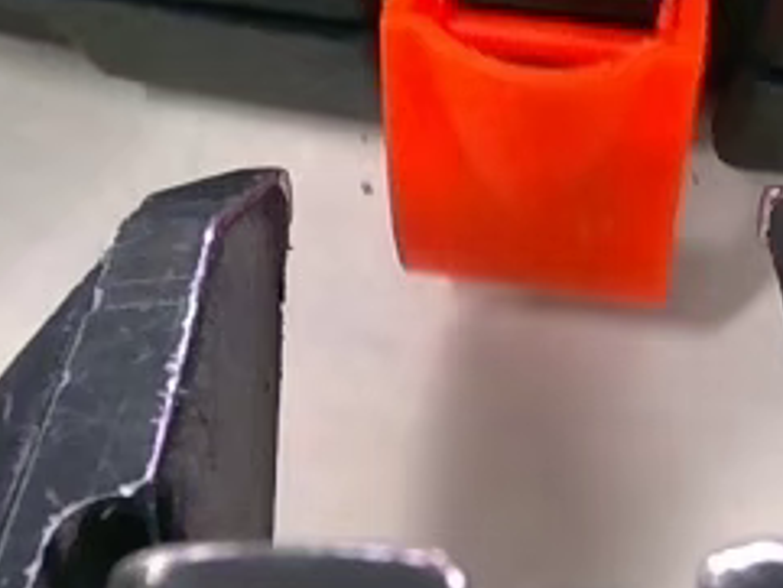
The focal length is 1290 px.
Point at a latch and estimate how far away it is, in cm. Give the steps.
Pixel: (540, 138)
Opposite edges: (381, 89), (701, 120)
Size in the image = √((701 - 381)² + (120 - 89)²) = 321 px
Actual size ≈ 2.9 cm
Distance from the camera = focal length · actual size / size in the image = 1290 · 2.9 / 321 = 11.7 cm
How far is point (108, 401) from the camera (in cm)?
6.8
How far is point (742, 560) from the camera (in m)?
0.060
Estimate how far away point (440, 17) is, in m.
0.116
